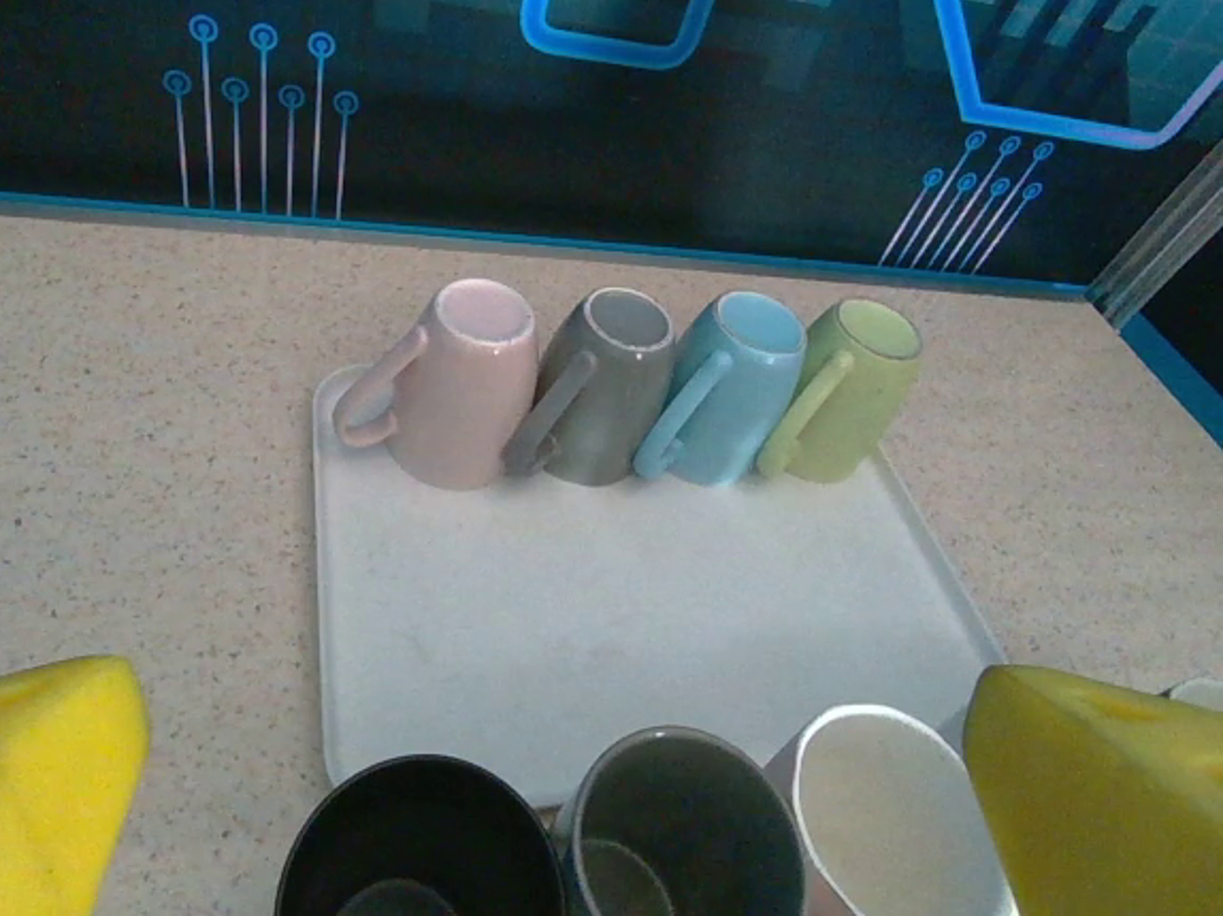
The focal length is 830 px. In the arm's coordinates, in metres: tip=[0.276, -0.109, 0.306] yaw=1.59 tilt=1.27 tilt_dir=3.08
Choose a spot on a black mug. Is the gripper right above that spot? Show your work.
Black mug: pixel (425, 836)
Where the gripper would land: below the image
Error right in the image ≈ 0.016 m
Error up in the image ≈ 0.062 m
Image right, in the arm's axes = (cos(yaw), sin(yaw)) = (cos(1.59), sin(1.59)) = (-0.019, 1.000)
Image up, in the arm's axes = (-sin(yaw), cos(yaw)) = (-1.000, -0.019)
Move = error right × image right + error up × image up = 0.016 × (-0.019, 1.000) + 0.062 × (-1.000, -0.019) = (-0.062, 0.015) m
Target = tip + move = (0.276, -0.109) + (-0.062, 0.015) = (0.214, -0.094) m
Length of the move = √((-0.062)² + 0.015²) = 0.064 m
Lined up (within 0.02 m)? 0.064 ≥ 0.02, so no
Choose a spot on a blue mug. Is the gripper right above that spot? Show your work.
Blue mug: pixel (742, 350)
Where the gripper would land: below the image
Error right in the image ≈ 0.156 m
Error up in the image ≈ 0.308 m
Image right, in the arm's axes = (cos(yaw), sin(yaw)) = (cos(1.59), sin(1.59)) = (-0.019, 1.000)
Image up, in the arm's axes = (-sin(yaw), cos(yaw)) = (-1.000, -0.019)
Move = error right × image right + error up × image up = 0.156 × (-0.019, 1.000) + 0.308 × (-1.000, -0.019) = (-0.311, 0.150) m
Target = tip + move = (0.276, -0.109) + (-0.311, 0.150) = (-0.035, 0.041) m
Length of the move = √((-0.311)² + 0.150²) = 0.345 m
Lined up (within 0.02 m)? 0.345 ≥ 0.02, so no
